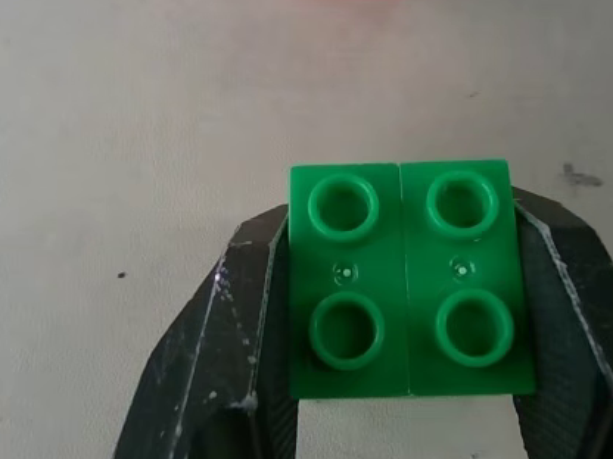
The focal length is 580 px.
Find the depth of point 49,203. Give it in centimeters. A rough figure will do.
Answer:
12 centimeters.
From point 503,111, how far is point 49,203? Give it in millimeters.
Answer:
100 millimeters.
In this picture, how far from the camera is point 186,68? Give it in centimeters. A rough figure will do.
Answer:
13 centimeters.
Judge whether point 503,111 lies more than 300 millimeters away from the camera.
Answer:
No.
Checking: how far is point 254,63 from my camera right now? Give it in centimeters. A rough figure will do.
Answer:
13 centimeters.
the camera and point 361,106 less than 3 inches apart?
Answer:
No.
